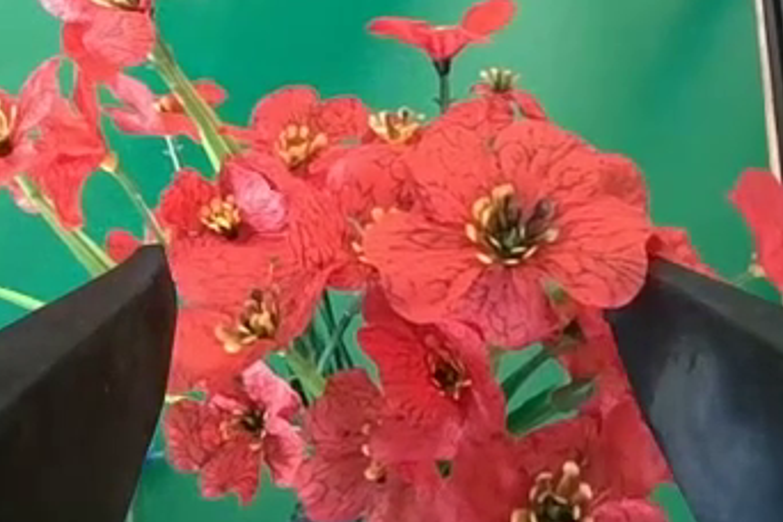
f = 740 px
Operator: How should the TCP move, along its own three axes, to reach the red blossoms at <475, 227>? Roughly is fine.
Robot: 0.01 metres to the right, 0.01 metres up and 0.00 metres back, gripper frame.
